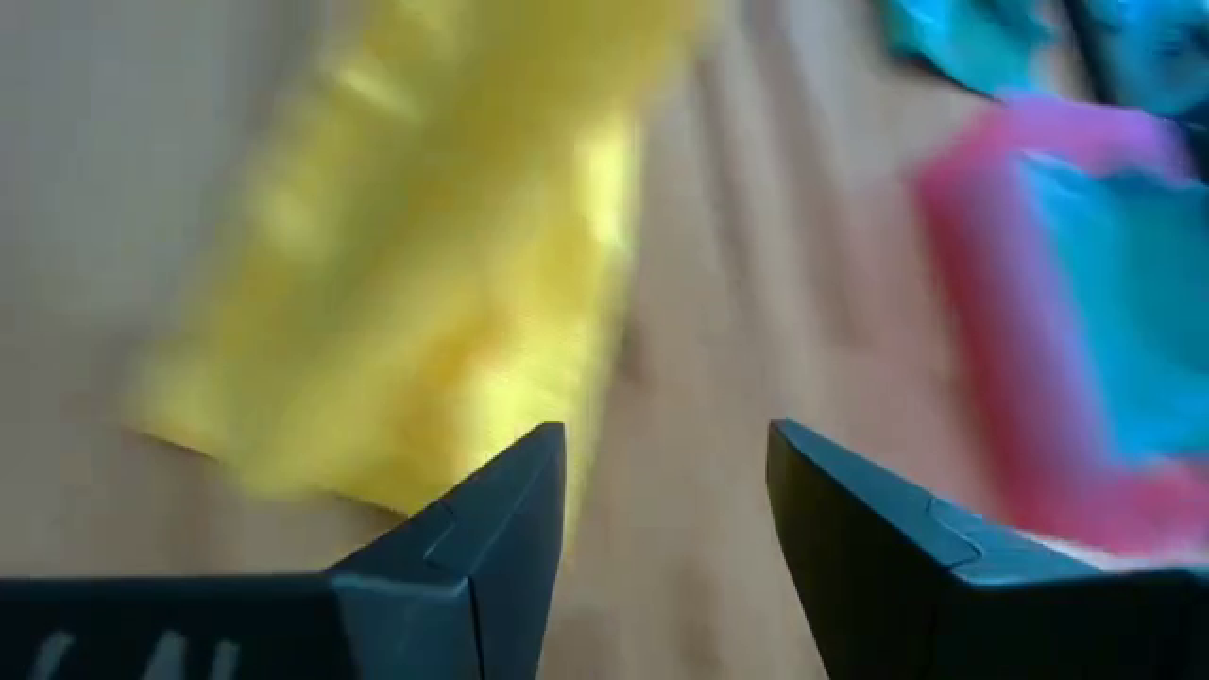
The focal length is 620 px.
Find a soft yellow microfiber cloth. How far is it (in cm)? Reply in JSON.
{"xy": [397, 331], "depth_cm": 23.8}
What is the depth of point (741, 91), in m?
0.356
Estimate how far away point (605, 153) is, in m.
0.297
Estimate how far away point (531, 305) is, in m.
0.263
